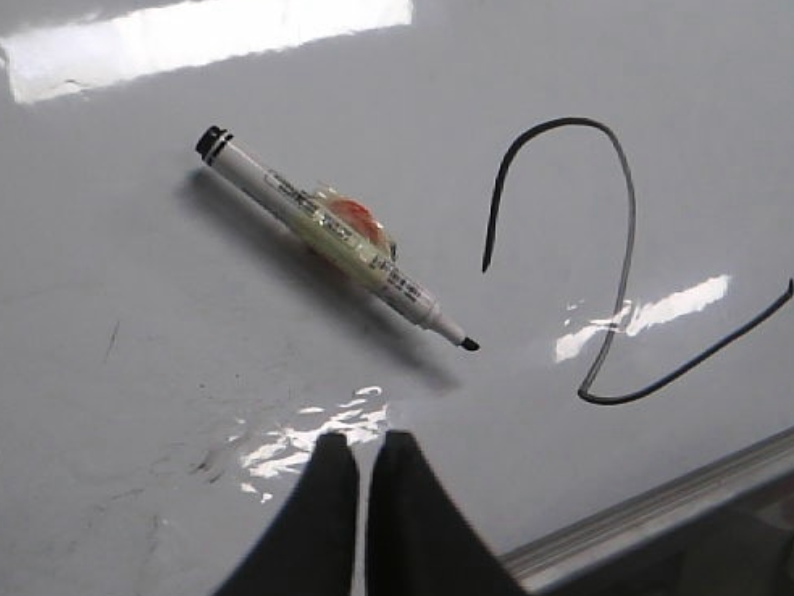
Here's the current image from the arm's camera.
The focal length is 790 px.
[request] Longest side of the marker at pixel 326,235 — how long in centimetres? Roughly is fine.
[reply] 14 cm
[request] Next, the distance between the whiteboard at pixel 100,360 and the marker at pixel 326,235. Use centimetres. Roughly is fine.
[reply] 10 cm
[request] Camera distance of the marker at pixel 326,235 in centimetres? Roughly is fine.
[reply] 31 cm
